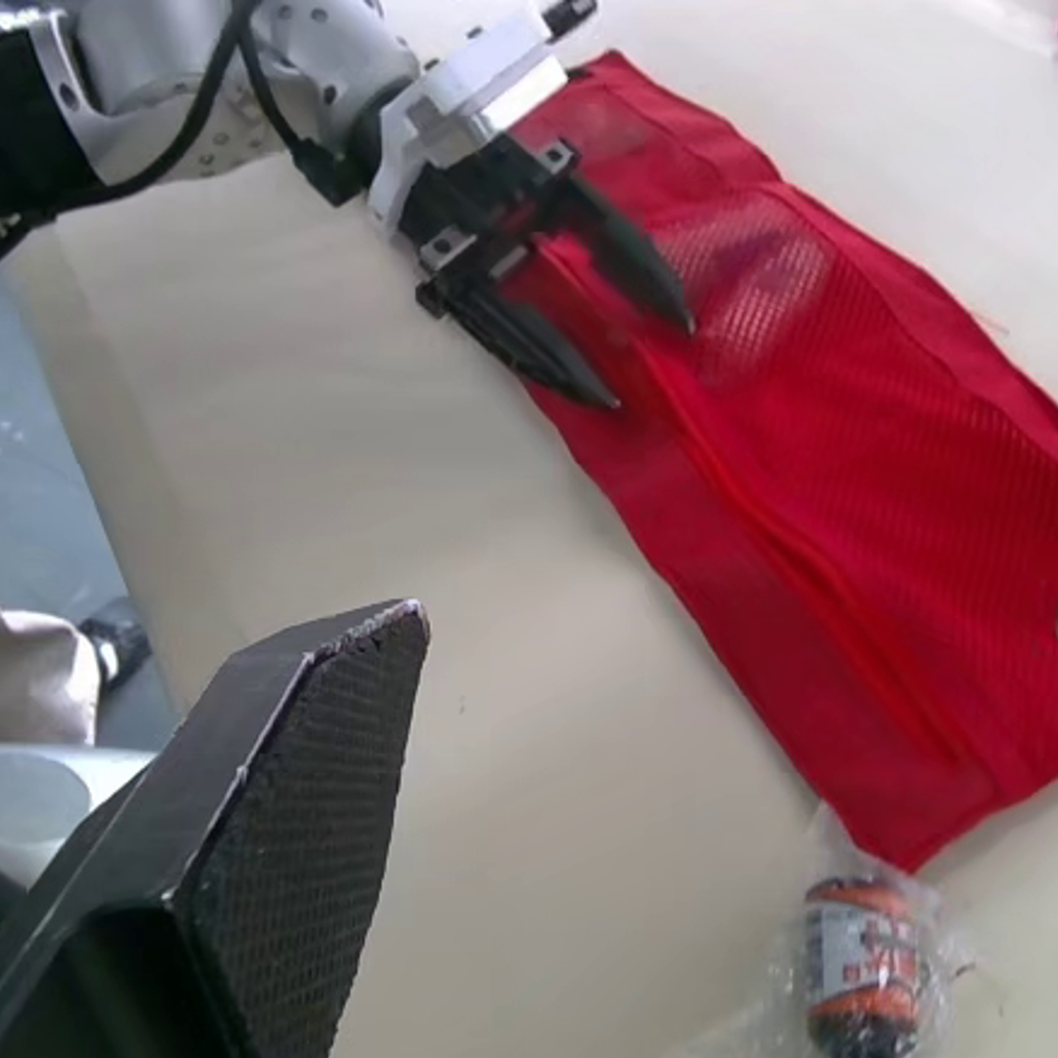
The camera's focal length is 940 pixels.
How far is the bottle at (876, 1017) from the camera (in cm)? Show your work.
Physical size ≈ 2.9 cm
Endpoints: (807, 1019), (916, 1017)
Apparent size = √((916 - 807)² + (1019 - 1017)²) = 109 px
Depth = focal length × physical size / apparent size = 940 × 2.9 / 109 = 25.0 cm
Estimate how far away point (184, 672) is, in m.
0.33
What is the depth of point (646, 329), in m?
0.40
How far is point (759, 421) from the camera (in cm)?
36.7
